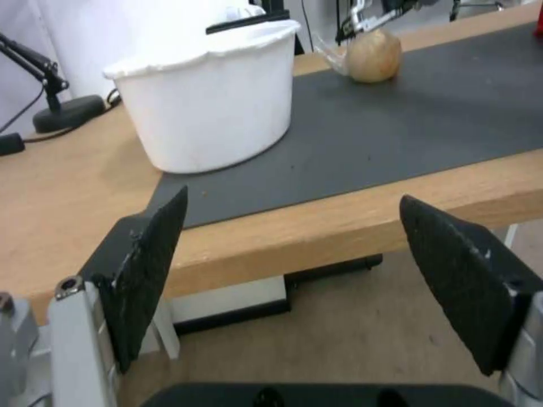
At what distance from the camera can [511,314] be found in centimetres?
7.2

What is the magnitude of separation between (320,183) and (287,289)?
0.966m

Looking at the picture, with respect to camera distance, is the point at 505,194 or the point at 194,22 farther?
the point at 194,22

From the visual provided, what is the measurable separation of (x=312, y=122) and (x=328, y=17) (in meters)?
2.844

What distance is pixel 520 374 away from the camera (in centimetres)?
7.1

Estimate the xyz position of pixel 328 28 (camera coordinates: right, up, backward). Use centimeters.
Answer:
(59.8, 136.9, -284.9)

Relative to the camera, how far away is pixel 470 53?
48.4 centimetres

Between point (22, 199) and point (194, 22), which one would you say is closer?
point (22, 199)

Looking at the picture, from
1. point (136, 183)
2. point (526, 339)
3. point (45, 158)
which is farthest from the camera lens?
point (45, 158)

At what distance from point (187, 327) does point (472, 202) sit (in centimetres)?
113.9

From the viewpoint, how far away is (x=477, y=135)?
26.6 centimetres

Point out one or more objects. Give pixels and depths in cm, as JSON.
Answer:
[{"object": "beige bag", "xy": [373, 55], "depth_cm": 42.9}, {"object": "bowl", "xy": [209, 102], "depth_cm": 26.5}]

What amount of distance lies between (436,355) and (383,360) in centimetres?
17.8

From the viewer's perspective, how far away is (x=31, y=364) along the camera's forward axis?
0.071 meters

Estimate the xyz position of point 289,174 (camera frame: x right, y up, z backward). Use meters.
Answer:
(0.018, 0.022, -0.273)

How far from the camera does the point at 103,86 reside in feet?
2.645

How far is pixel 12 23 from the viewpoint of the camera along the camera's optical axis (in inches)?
27.77

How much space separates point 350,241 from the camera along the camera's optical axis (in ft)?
0.688
